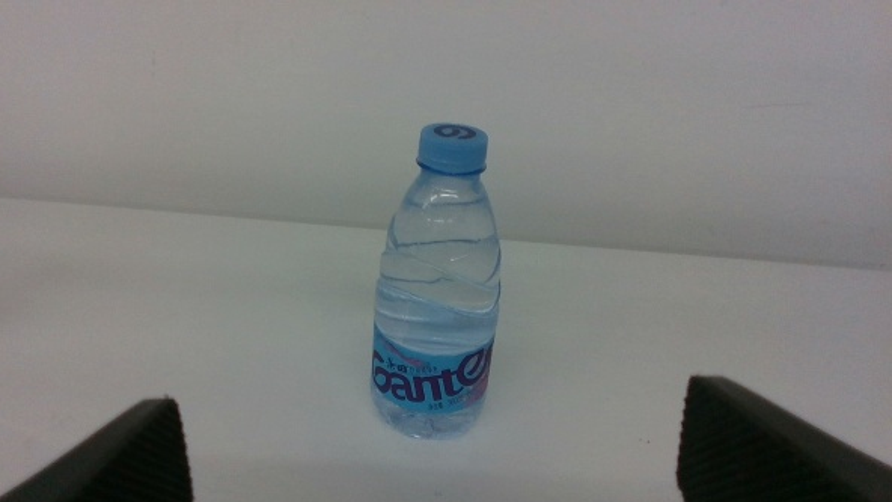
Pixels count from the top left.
<question>What's the distance from the claw tips to the bottle in cm? Roughly is fine. Reply in plain English.</question>
<answer>Roughly 21 cm.</answer>
